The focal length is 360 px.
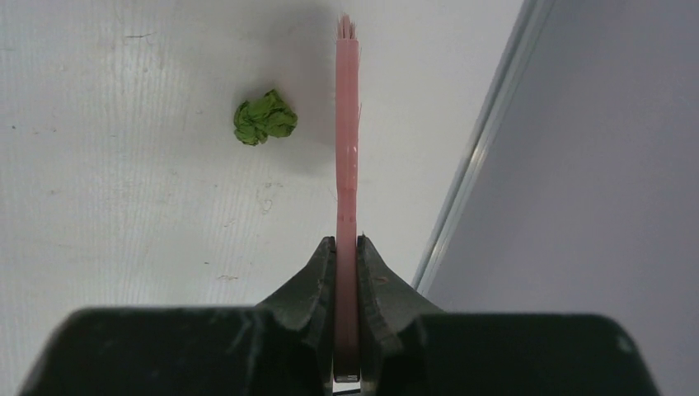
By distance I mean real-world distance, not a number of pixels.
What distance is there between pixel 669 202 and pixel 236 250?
34.1 centimetres

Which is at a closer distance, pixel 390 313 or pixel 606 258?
pixel 390 313

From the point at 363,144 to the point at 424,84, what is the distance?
73 mm

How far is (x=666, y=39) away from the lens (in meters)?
0.261

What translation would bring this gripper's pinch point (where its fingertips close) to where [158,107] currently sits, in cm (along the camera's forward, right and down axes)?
(8.9, -12.8, -8.1)

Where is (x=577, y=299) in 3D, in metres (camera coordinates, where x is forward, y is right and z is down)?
(0.316, 0.204, 0.089)

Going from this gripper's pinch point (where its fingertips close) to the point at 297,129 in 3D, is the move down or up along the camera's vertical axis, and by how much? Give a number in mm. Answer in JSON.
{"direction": "up", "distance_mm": 74}

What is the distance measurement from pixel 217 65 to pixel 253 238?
0.141 m

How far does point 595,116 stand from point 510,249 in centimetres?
14.7

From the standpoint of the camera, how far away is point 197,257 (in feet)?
0.969

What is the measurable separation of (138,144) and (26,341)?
18.3cm

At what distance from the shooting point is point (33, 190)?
9.15 inches

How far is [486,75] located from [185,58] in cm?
25.2

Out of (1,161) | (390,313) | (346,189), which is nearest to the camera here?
(390,313)

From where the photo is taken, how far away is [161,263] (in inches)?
11.25

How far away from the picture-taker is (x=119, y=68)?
222mm

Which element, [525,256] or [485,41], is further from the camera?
[525,256]

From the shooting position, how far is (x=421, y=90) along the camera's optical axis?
1.005 ft

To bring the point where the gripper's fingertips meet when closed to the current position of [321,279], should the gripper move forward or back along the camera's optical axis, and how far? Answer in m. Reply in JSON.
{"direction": "back", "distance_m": 0.055}

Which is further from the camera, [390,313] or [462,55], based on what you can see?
[462,55]

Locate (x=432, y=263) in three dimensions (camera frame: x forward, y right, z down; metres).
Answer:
(0.413, 0.096, 0.072)

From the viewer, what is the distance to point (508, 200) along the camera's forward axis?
0.371 meters

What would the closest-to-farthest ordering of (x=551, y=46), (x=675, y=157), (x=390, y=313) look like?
(x=390, y=313) → (x=675, y=157) → (x=551, y=46)

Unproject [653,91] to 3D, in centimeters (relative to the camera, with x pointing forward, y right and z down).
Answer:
(26.8, 23.1, -8.3)

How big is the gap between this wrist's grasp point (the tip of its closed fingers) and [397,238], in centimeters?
22.5

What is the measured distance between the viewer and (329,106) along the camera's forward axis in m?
0.282

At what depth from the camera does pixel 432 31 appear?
287mm
